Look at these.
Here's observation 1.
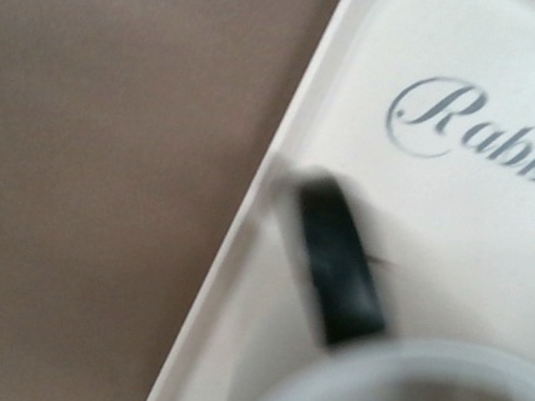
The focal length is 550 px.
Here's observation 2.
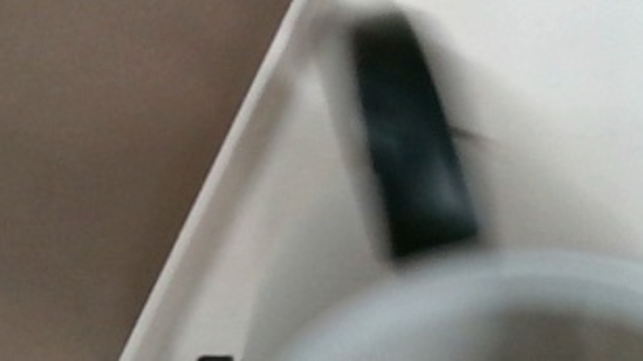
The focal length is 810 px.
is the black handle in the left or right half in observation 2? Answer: right
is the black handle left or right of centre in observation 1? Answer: right
